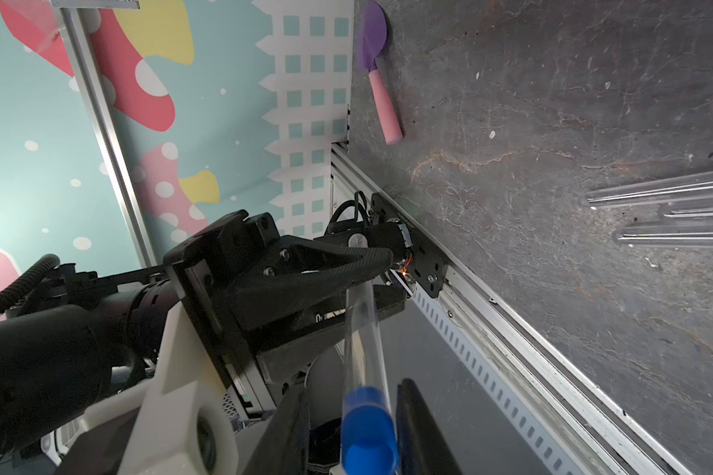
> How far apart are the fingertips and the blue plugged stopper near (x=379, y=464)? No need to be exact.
2 cm
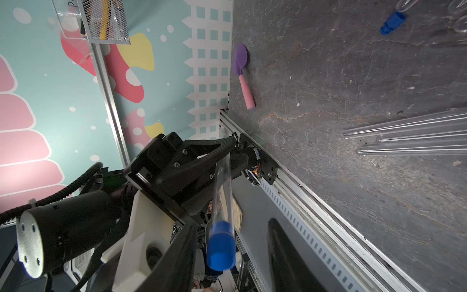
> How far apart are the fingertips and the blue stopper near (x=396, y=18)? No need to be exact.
29 cm
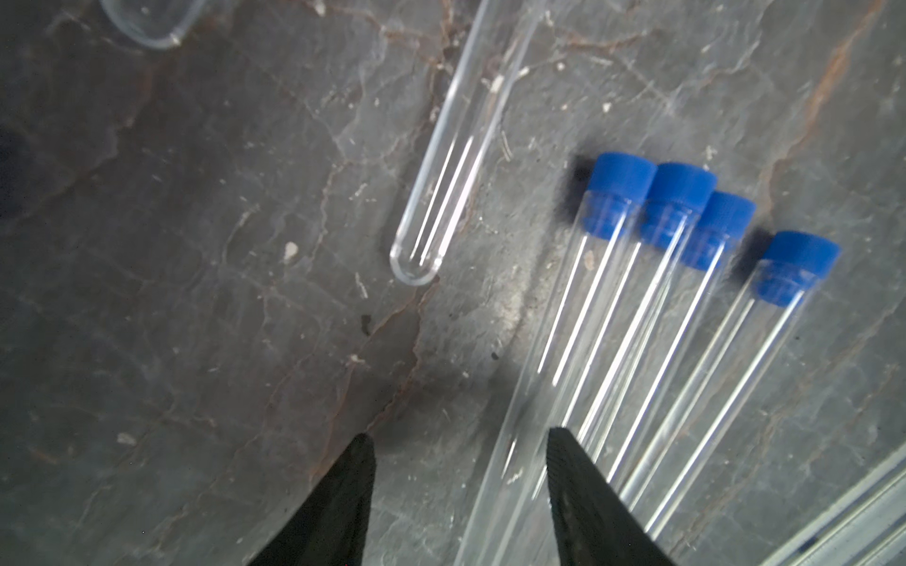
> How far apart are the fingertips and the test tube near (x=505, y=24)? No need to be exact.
11 cm
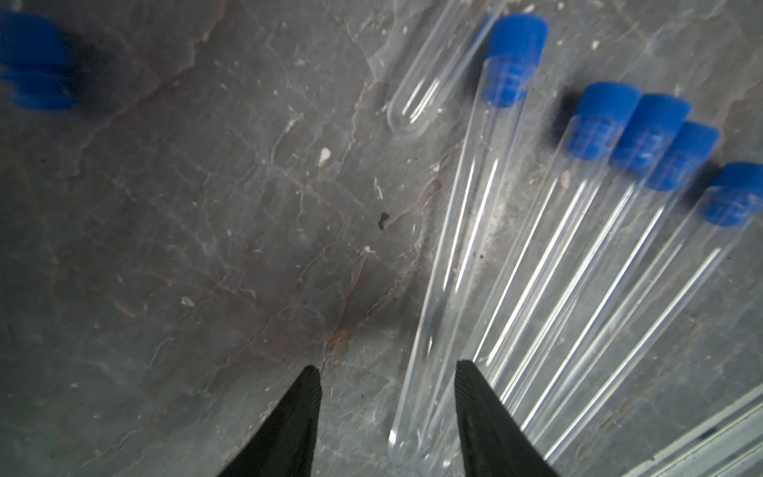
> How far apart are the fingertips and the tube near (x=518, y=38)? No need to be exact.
11 cm
